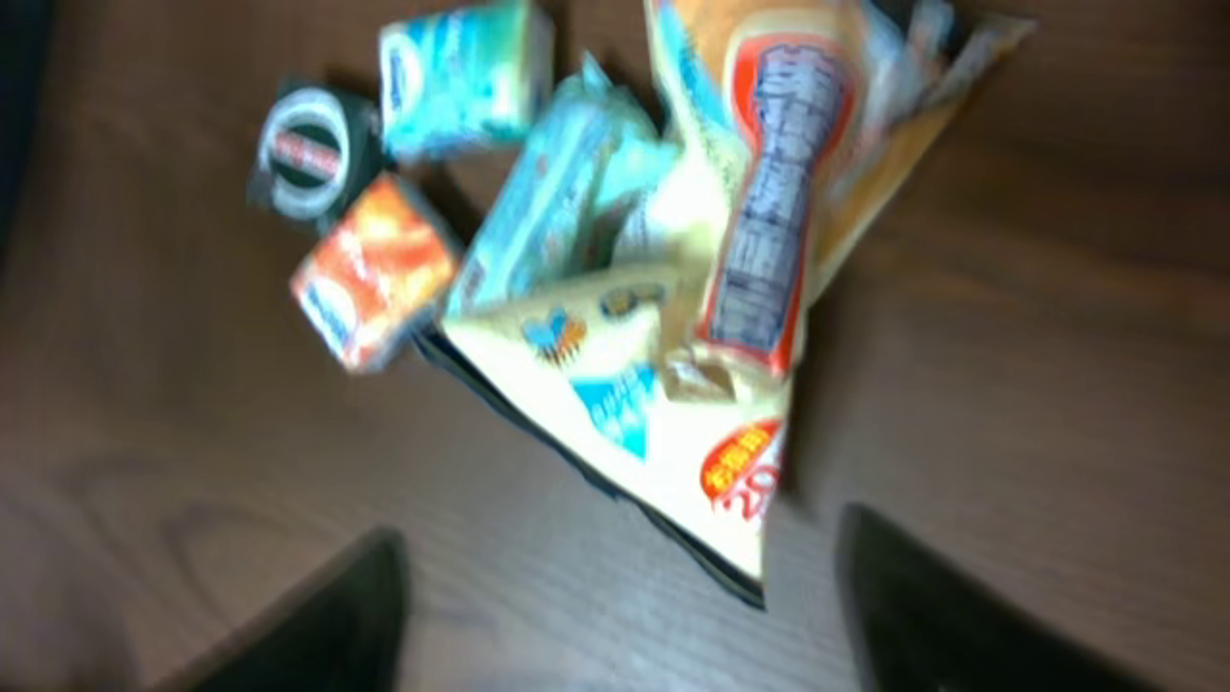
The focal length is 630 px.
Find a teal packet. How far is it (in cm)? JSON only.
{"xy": [464, 56], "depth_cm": 24.8}
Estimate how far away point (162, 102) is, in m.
0.362
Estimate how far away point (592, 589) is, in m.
0.260
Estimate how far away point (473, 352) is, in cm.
18.4
